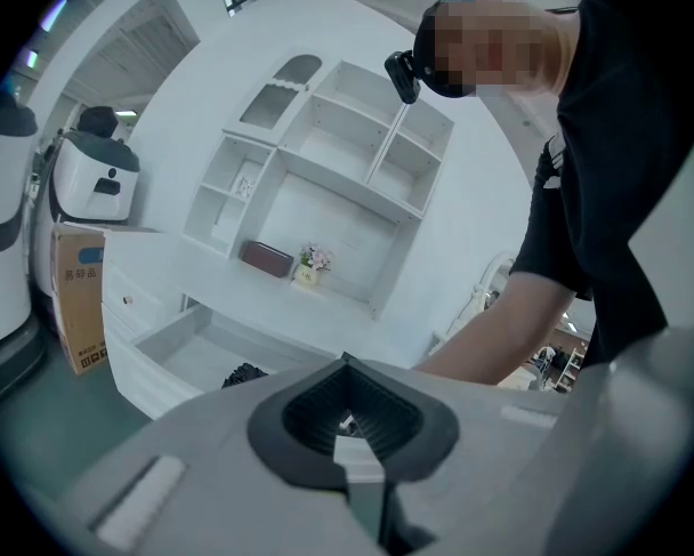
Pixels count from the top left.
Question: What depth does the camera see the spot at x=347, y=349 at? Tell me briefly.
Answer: About 41.0 cm.

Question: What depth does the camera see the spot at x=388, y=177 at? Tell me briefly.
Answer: About 85.9 cm.

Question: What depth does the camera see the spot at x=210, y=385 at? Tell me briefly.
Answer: About 25.4 cm.

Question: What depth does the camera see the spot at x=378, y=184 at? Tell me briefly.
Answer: About 86.1 cm.

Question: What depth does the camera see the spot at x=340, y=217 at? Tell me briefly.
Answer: About 87.3 cm.

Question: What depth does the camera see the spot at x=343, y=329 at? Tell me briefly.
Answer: About 51.5 cm.

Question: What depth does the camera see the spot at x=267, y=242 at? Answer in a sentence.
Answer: It's roughly 84.4 cm from the lens.

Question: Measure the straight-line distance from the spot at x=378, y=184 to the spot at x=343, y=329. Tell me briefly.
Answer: Around 77.5 cm, point to point.

